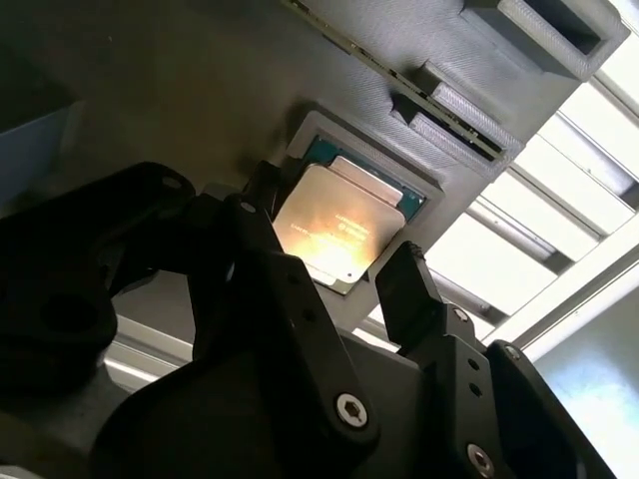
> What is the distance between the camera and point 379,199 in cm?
14.5 cm.
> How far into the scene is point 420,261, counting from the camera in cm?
14.3 cm.
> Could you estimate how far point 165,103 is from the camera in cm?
13.6 cm.
